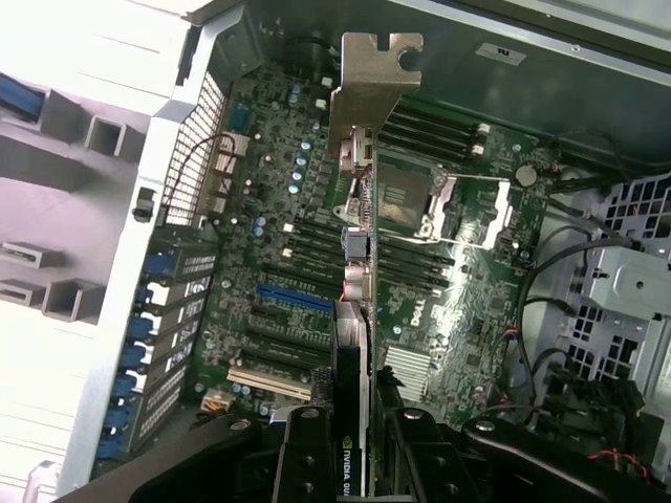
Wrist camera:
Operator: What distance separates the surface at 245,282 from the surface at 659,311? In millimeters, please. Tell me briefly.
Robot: Looks like 338 millimetres.
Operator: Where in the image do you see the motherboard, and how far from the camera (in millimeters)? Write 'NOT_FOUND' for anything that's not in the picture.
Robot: 282,210, 381 millimetres
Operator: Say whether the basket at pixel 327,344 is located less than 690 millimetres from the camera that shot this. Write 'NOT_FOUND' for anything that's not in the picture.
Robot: NOT_FOUND
